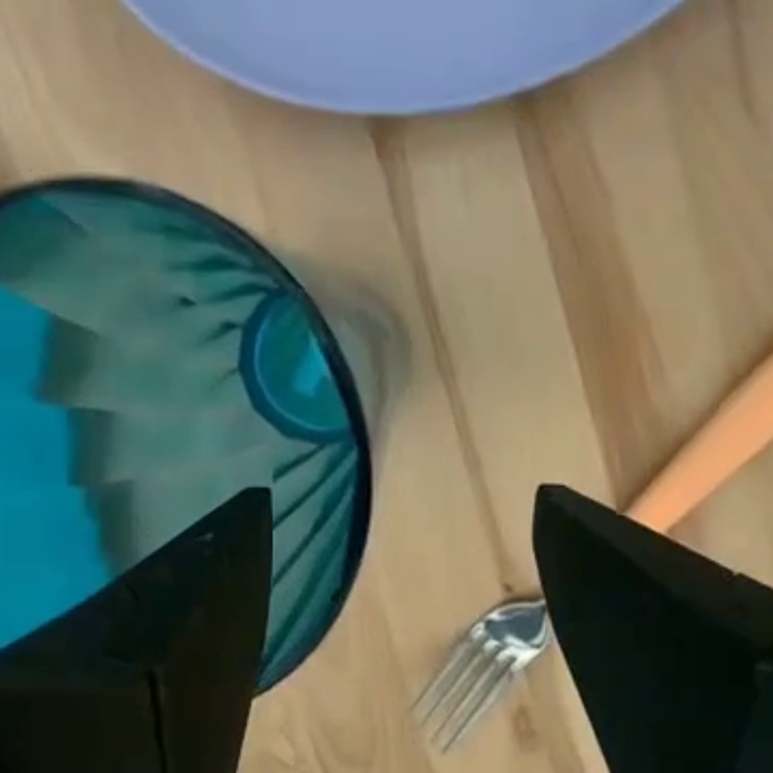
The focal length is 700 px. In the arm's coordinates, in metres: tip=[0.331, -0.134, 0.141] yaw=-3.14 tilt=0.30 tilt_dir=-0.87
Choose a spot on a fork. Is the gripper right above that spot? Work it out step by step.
Fork: pixel (664, 505)
Where the gripper would land: (455, 395)
Gap right in the image ~ 0.076 m
Gap up in the image ~ -0.038 m
Image right, in the arm's axes = (cos(yaw), sin(yaw)) = (cos(-3.14), sin(-3.14)) = (-1.000, -0.002)
Image up, in the arm's axes = (-sin(yaw), cos(yaw)) = (0.002, -1.000)
Move = gap right * image right + gap up * image up = 0.076 * (-1.000, -0.002) + (-0.038) * (0.002, -1.000) = (-0.076, 0.038) m
Target = tip + move = (0.331, -0.134) + (-0.076, 0.038) = (0.255, -0.096) m
Length of the move = sqrt((-0.076)**2 + 0.038**2) = 0.085 m
Lined up (within 0.02 m)? 0.085 >= 0.02, so no
